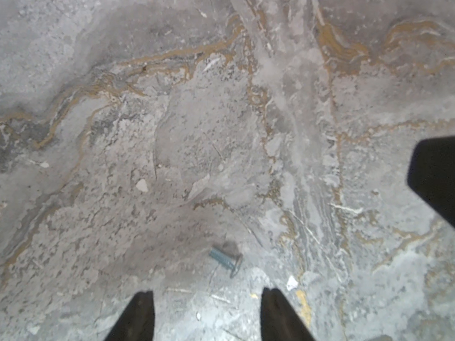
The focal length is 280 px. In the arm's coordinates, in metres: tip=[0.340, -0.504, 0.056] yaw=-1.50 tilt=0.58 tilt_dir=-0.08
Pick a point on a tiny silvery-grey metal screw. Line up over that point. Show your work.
Tiny silvery-grey metal screw: at (226, 260)
Going straight down, the gripper lands at: (200, 265)
Offset right in the image ~ 0.012 m
Offset up in the image ~ 0.002 m
Image right, in the arm's axes = (cos(yaw), sin(yaw)) = (cos(-1.50), sin(-1.50)) = (0.071, -0.997)
Image up, in the arm's axes = (-sin(yaw), cos(yaw)) = (0.997, 0.071)
Move = offset right * image right + offset up * image up = 0.012 * (0.071, -0.997) + 0.002 * (0.997, 0.071) = (0.003, -0.012) m
Target = tip + move = (0.340, -0.504) + (0.003, -0.012) = (0.343, -0.516) m
Distance to move = sqrt(0.003**2 + (-0.012)**2) = 0.012 m
Lined up already (within 0.02 m)? 0.012 < 0.02, so yes
